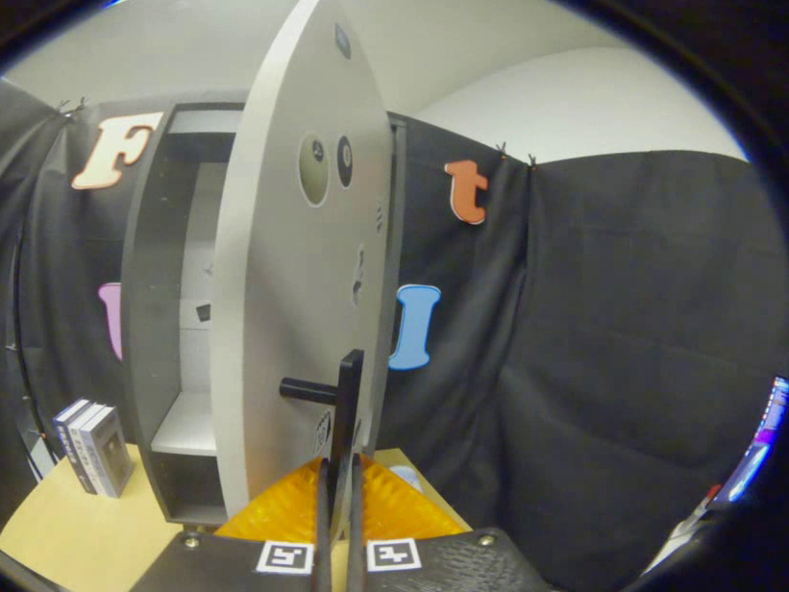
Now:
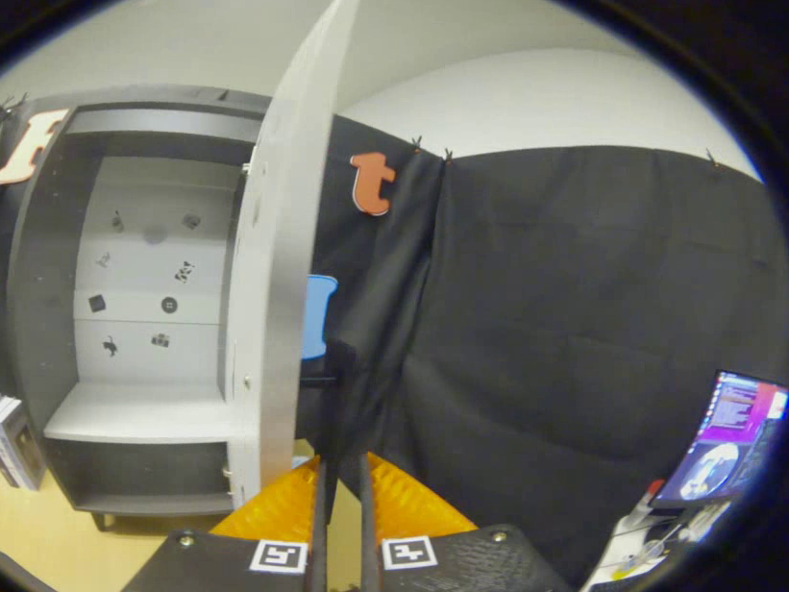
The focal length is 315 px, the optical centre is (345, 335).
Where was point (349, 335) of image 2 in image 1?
[451, 345]
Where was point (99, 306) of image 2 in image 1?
[206, 315]
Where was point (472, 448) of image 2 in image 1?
[561, 457]
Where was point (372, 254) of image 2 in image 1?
[472, 263]
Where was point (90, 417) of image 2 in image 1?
[197, 429]
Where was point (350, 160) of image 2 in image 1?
[444, 167]
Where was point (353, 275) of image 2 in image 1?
[455, 284]
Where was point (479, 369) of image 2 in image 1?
[573, 378]
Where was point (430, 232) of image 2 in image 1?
[523, 239]
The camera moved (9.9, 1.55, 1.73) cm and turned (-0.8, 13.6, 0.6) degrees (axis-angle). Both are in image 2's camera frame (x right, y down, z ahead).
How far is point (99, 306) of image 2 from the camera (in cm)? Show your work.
In image 1: (206, 315)
Lens distortion: too large to triangulate
Depth ~ 56.6 cm
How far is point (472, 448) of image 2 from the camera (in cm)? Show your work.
In image 1: (561, 457)
Lens distortion: too large to triangulate
Depth ~ 101.1 cm
